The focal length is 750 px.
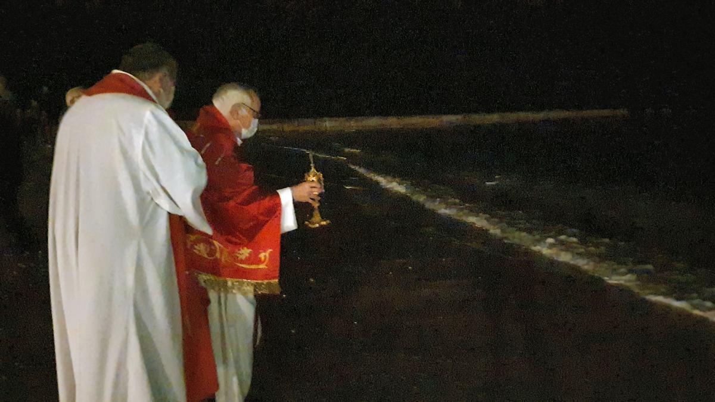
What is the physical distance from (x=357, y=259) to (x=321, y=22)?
2124 cm

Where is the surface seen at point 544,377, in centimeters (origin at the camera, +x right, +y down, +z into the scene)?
(109, 103, 437)

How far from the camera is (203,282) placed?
134 inches

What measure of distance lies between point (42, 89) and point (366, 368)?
20958mm

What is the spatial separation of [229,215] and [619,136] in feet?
61.2

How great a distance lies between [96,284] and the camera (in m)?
2.90

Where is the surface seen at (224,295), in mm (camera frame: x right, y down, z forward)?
(-619, 440, 3496)

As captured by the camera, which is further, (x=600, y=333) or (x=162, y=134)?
(x=600, y=333)

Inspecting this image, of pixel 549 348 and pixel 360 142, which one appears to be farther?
pixel 360 142

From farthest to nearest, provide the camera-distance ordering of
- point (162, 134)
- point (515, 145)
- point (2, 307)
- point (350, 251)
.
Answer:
1. point (515, 145)
2. point (350, 251)
3. point (2, 307)
4. point (162, 134)

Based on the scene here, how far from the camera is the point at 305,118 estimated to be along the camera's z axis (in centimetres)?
2366

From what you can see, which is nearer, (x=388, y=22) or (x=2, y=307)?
(x=2, y=307)

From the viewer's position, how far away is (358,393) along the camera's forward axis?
4211 millimetres

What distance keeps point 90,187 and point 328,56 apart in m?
24.7

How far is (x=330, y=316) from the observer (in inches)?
222

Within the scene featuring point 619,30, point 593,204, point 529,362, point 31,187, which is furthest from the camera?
point 619,30

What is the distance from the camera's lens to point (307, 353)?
16.1 feet

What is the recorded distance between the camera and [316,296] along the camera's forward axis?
6.18 meters

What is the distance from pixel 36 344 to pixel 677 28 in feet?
88.8

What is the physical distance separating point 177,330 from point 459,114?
2168 centimetres

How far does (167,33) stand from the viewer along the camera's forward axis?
26.3 meters

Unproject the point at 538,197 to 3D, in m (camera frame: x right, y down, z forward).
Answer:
(2.62, -0.05, 10.92)

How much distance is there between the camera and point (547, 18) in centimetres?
2594
